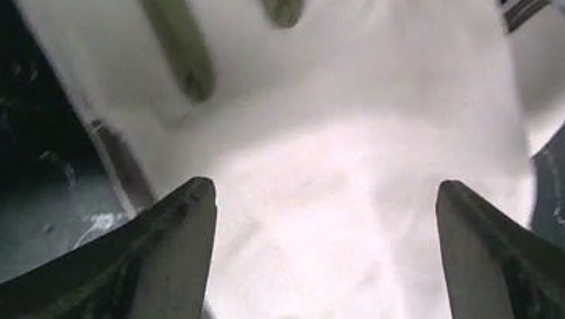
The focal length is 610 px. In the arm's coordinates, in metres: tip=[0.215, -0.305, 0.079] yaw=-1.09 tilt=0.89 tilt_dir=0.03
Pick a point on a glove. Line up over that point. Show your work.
Glove: at (303, 52)
Where the gripper would land: (249, 161)
Offset right in the picture ~ 0.017 m
Offset up in the picture ~ 0.034 m
Picture right, in the arm's axes = (cos(yaw), sin(yaw)) = (cos(-1.09), sin(-1.09)) = (0.462, -0.887)
Picture up, in the arm's axes = (-sin(yaw), cos(yaw)) = (0.887, 0.462)
Move = offset right * picture right + offset up * picture up = 0.017 * (0.462, -0.887) + 0.034 * (0.887, 0.462) = (0.038, 0.001) m
Goal = tip + move = (0.215, -0.305) + (0.038, 0.001) = (0.253, -0.304) m
Length of the move = sqrt(0.038**2 + 0.001**2) = 0.038 m
Lined up to begin with (within 0.02 m)? 0.038 >= 0.02, so no
